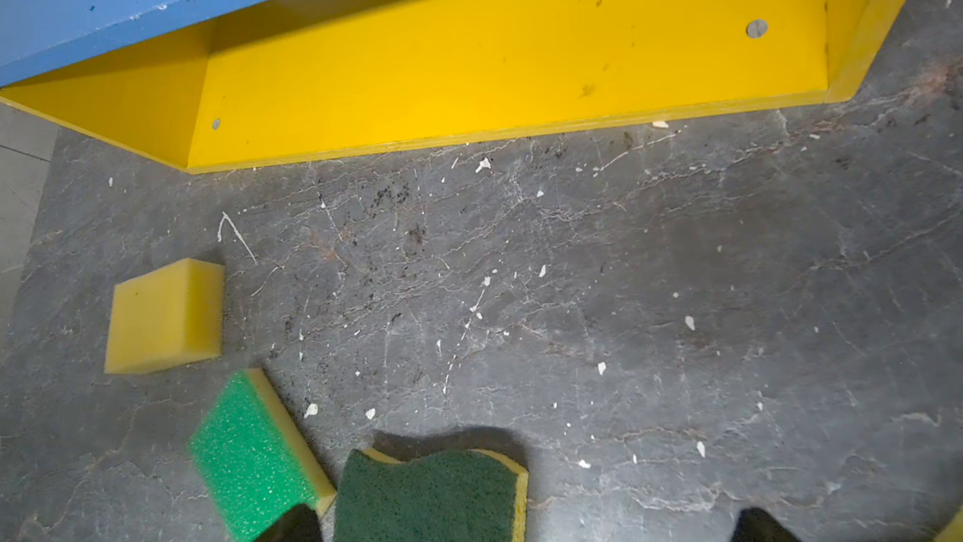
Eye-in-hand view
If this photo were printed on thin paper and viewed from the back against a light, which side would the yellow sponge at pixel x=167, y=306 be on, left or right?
right
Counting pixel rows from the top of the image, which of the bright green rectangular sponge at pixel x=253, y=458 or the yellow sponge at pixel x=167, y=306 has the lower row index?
the yellow sponge
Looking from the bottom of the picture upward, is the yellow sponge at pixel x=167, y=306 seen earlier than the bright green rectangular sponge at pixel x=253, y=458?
no
